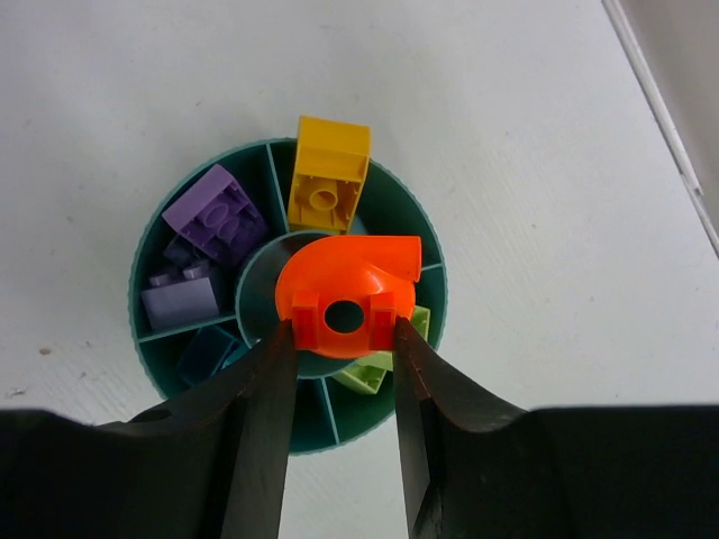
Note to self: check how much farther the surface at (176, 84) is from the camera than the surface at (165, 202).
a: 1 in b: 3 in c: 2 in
b: 3 in
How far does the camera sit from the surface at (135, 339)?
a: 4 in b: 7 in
b: 7 in
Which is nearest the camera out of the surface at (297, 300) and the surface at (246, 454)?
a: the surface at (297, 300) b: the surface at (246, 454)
b: the surface at (246, 454)
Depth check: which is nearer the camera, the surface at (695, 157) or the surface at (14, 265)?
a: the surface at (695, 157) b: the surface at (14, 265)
b: the surface at (14, 265)
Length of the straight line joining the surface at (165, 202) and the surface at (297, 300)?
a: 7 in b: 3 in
b: 3 in
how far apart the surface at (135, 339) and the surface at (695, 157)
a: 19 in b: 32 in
a: 19 in
